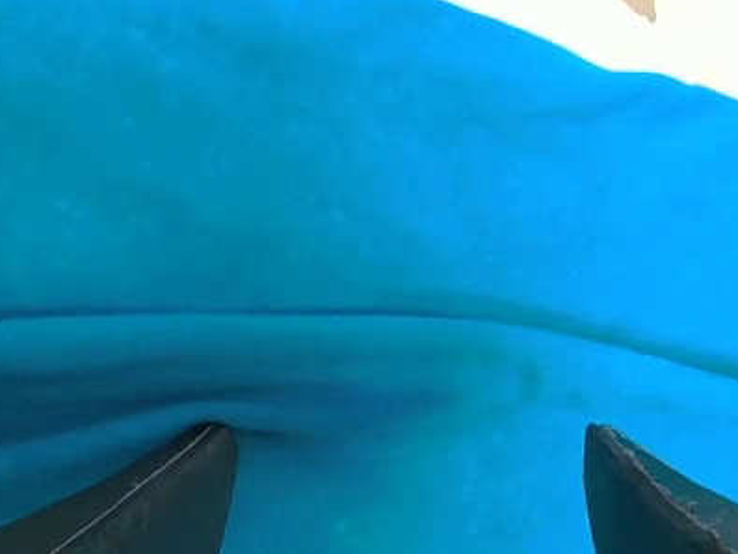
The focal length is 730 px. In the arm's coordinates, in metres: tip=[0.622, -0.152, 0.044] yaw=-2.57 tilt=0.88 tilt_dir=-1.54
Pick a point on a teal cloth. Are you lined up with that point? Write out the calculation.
Teal cloth: at (179, 175)
Where the gripper would land, going straight down: (355, 412)
Gap right in the image ≈ -0.038 m
Gap up in the image ≈ 0.052 m
Image right, in the arm's axes = (cos(yaw), sin(yaw)) = (cos(-2.57), sin(-2.57)) = (-0.841, -0.541)
Image up, in the arm's axes = (-sin(yaw), cos(yaw)) = (0.541, -0.841)
Move = gap right × image right + gap up × image up = -0.038 × (-0.841, -0.541) + 0.052 × (0.541, -0.841) = (0.060, -0.023) m
Goal = tip + move = (0.622, -0.152) + (0.060, -0.023) = (0.682, -0.175) m
Length of the move = √(0.060² + (-0.023)²) = 0.064 m
Lined up (within 0.02 m)? 0.064 ≥ 0.02, so no
